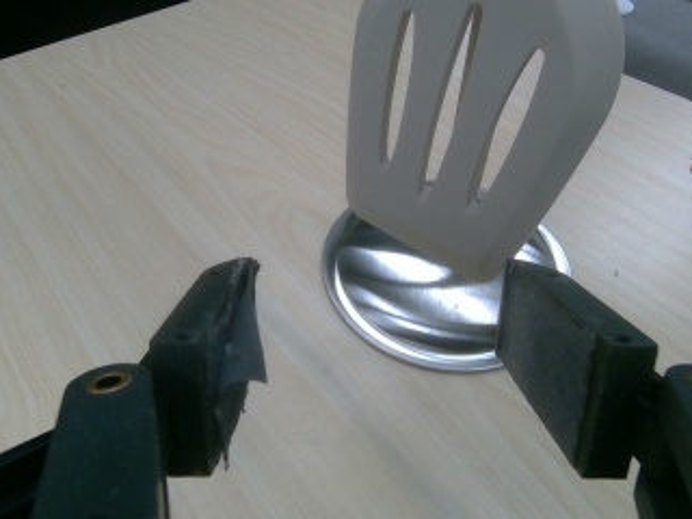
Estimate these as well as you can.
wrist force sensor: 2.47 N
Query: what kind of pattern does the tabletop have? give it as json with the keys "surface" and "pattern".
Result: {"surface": "tabletop", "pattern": "light wood grain"}
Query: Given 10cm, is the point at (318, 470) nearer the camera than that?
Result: no
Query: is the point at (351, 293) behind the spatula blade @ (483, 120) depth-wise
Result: yes
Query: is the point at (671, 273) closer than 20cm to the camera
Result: no
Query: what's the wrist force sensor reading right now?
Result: the wrist force sensor reads 2.47 N.
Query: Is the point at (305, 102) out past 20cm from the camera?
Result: yes
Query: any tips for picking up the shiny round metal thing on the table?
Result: grip it by the rim
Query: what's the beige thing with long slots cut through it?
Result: it's a slotted spatula.
